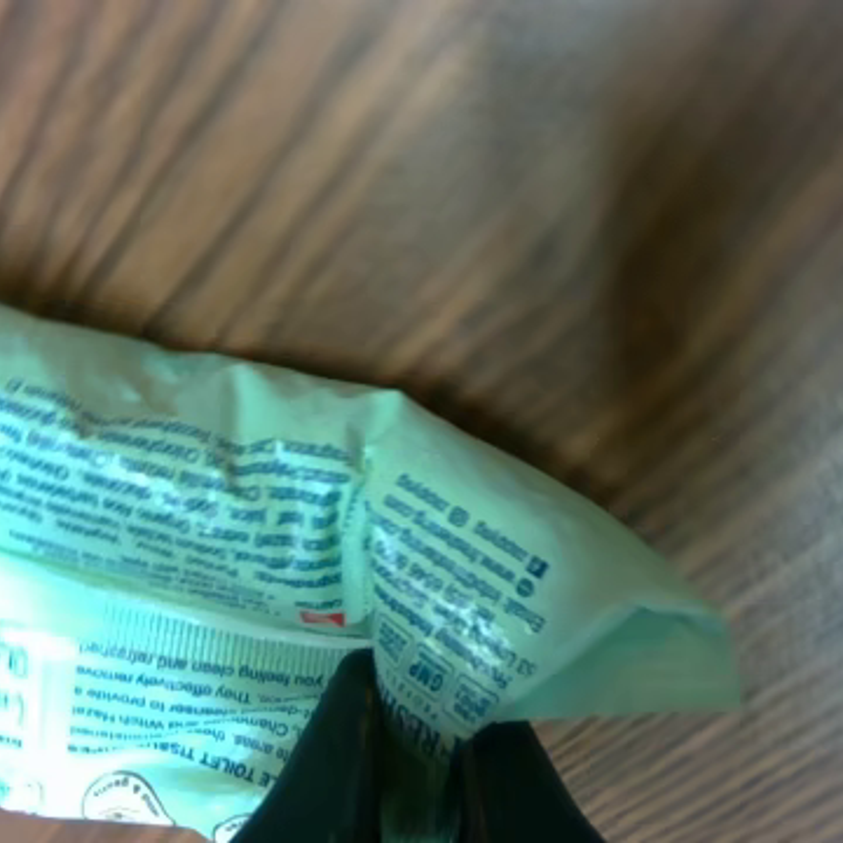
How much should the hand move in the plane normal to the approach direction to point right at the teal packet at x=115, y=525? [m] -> 0.038 to the left, then 0.022 up
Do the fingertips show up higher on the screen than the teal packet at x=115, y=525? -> no
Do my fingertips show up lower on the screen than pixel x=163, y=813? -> no
